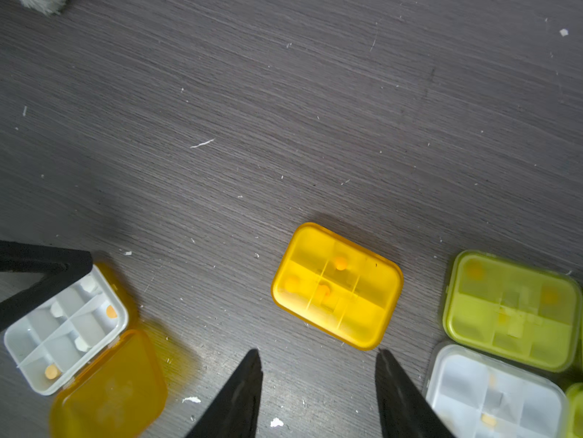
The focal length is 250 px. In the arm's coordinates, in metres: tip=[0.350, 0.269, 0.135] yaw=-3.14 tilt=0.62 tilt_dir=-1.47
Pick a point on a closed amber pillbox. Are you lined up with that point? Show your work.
Closed amber pillbox: pixel (336, 283)
Where the gripper would land if it went straight down: (336, 310)
Gap right in the picture ~ 0.000 m
Gap up in the picture ~ 0.019 m
Picture right, in the arm's axes = (cos(yaw), sin(yaw)) = (cos(-3.14), sin(-3.14)) = (-1.000, -0.002)
Picture up, in the arm's axes = (-sin(yaw), cos(yaw)) = (0.002, -1.000)
Move = gap right * picture right + gap up * picture up = 0.000 * (-1.000, -0.002) + 0.019 * (0.002, -1.000) = (0.000, -0.019) m
New position = tip + move = (0.350, 0.269) + (0.000, -0.019) = (0.350, 0.250) m
Length of the move = sqrt(0.000**2 + (-0.019)**2) = 0.019 m
Lined up (within 0.02 m)? 0.019 < 0.02, so yes
